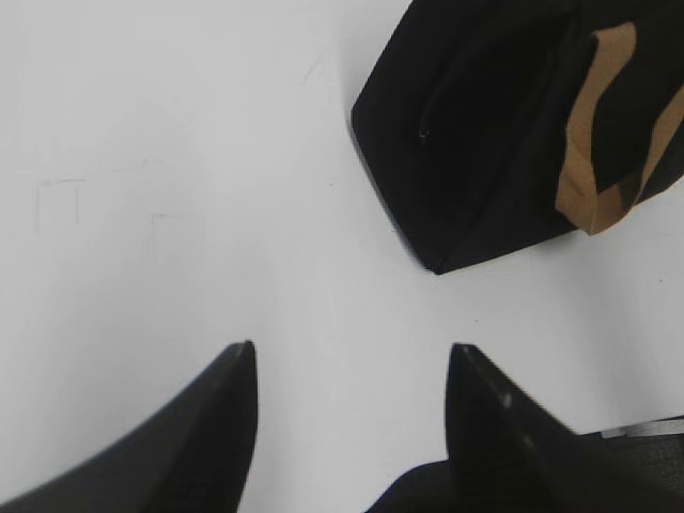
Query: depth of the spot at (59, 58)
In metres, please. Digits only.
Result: 0.433
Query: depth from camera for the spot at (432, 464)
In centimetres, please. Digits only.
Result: 33.5
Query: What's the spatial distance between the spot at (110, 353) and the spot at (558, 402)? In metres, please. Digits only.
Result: 0.302
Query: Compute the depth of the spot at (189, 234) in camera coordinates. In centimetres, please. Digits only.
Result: 38.5
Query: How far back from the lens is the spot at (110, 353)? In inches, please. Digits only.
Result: 13.6
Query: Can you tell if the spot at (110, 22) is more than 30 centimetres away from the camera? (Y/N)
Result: Y
